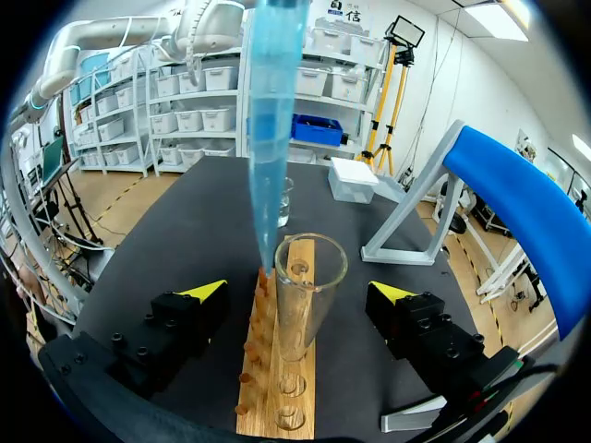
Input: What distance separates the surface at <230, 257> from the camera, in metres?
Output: around 0.301m
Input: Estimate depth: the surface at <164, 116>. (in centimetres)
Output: around 149.1cm
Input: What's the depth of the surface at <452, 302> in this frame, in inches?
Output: around 9.9in
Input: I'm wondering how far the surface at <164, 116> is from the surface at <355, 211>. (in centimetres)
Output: around 213.2cm
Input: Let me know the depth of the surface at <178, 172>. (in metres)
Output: around 2.036m
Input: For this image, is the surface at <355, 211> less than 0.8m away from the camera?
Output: yes
